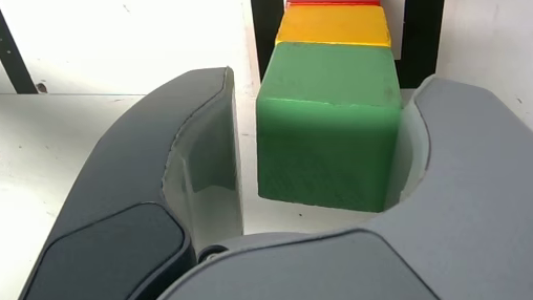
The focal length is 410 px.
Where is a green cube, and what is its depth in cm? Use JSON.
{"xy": [328, 108], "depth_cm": 10.7}
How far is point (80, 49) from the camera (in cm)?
27.1
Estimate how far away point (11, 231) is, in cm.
41.7
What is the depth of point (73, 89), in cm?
29.2
